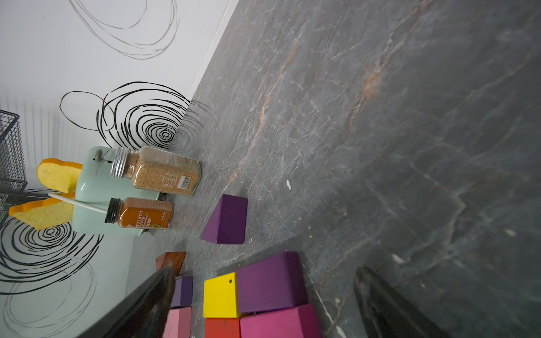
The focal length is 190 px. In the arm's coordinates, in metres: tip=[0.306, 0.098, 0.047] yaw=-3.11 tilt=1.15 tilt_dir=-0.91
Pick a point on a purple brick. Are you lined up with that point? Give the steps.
Purple brick: at (271, 289)
Going straight down, the gripper lands at: (317, 270)
Error right in the picture ≈ -0.026 m
Error up in the picture ≈ -0.012 m
Picture right, in the arm's axes = (cos(yaw), sin(yaw)) = (cos(-3.11), sin(-3.11)) = (-1.000, -0.032)
Picture up, in the arm's axes = (-sin(yaw), cos(yaw)) = (0.032, -1.000)
Move = error right * picture right + error up * picture up = -0.026 * (-1.000, -0.032) + (-0.012) * (0.032, -1.000) = (0.026, 0.013) m
New position = tip + move = (0.306, 0.098) + (0.026, 0.013) = (0.332, 0.111) m
Length of the move = sqrt(0.026^2 + 0.013^2) = 0.029 m
Lined up (within 0.02 m)? 0.029 >= 0.02, so no
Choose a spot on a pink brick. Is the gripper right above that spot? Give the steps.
Pink brick: at (292, 323)
Going straight down, the gripper lands at: (317, 270)
Error right in the picture ≈ -0.010 m
Error up in the picture ≈ -0.025 m
Picture right, in the arm's axes = (cos(yaw), sin(yaw)) = (cos(-3.11), sin(-3.11)) = (-1.000, -0.032)
Picture up, in the arm's axes = (-sin(yaw), cos(yaw)) = (0.032, -1.000)
Move = error right * picture right + error up * picture up = -0.010 * (-1.000, -0.032) + (-0.025) * (0.032, -1.000) = (0.009, 0.025) m
New position = tip + move = (0.306, 0.098) + (0.009, 0.025) = (0.315, 0.123) m
Length of the move = sqrt(0.009^2 + 0.025^2) = 0.027 m
Lined up (within 0.02 m)? 0.027 >= 0.02, so no
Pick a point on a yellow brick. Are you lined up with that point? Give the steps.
Yellow brick: at (220, 303)
Going straight down, the gripper lands at: (317, 270)
Error right in the picture ≈ -0.094 m
Error up in the picture ≈ -0.031 m
Picture right, in the arm's axes = (cos(yaw), sin(yaw)) = (cos(-3.11), sin(-3.11)) = (-1.000, -0.032)
Picture up, in the arm's axes = (-sin(yaw), cos(yaw)) = (0.032, -1.000)
Move = error right * picture right + error up * picture up = -0.094 * (-1.000, -0.032) + (-0.031) * (0.032, -1.000) = (0.093, 0.034) m
New position = tip + move = (0.306, 0.098) + (0.093, 0.034) = (0.399, 0.132) m
Length of the move = sqrt(0.093^2 + 0.034^2) = 0.099 m
Lined up (within 0.02 m)? 0.099 >= 0.02, so no
